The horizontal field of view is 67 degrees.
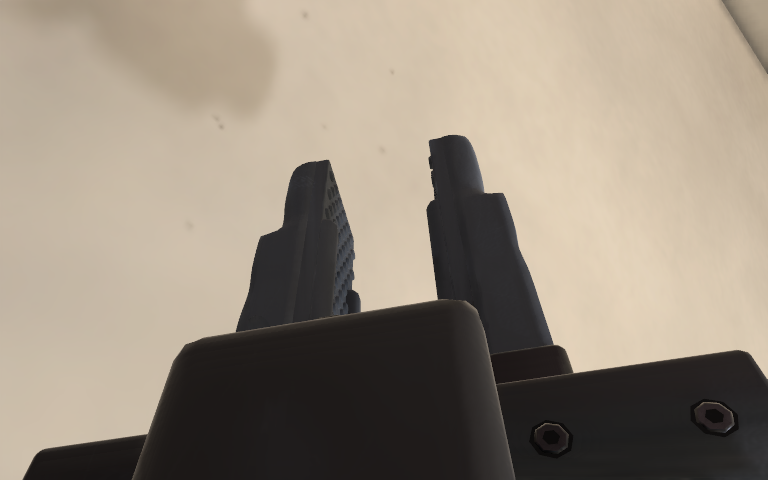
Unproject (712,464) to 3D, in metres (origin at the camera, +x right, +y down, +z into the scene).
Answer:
(0.034, 0.023, 0.060)

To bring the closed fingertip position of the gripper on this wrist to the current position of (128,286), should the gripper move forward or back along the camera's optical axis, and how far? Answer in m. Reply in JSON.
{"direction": "forward", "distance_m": 0.191}

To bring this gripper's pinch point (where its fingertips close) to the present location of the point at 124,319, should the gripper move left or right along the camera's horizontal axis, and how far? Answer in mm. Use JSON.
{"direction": "left", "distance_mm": 155}

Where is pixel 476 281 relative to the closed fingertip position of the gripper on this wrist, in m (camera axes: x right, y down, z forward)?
(0.015, 0.020, -0.056)

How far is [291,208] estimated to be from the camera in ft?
0.443

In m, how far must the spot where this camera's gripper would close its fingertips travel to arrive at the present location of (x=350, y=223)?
0.309

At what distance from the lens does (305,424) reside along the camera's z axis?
4.8cm

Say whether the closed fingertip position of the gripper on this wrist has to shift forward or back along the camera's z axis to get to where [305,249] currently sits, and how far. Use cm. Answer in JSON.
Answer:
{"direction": "back", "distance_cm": 3.6}

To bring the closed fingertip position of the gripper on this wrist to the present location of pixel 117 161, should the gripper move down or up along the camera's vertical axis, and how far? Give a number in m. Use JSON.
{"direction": "up", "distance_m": 0.036}

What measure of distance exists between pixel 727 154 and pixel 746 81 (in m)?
0.276

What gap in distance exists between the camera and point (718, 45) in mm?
1134

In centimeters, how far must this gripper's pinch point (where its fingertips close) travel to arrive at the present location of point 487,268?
5.9

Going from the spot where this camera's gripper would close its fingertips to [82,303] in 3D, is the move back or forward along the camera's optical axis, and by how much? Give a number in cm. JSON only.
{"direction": "forward", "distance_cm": 17.3}

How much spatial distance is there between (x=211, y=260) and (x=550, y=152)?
0.436 m

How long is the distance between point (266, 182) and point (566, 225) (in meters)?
0.375

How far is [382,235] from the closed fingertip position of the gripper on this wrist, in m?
0.326

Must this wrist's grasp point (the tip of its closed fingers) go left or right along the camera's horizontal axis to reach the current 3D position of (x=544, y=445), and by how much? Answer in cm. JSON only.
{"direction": "right", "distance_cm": 1.7}

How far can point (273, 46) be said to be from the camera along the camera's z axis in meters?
0.458

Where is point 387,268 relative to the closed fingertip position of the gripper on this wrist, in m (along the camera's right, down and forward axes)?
(0.002, 0.036, 0.321)

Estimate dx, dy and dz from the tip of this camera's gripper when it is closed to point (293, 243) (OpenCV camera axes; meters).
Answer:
(-0.020, 0.014, -0.035)
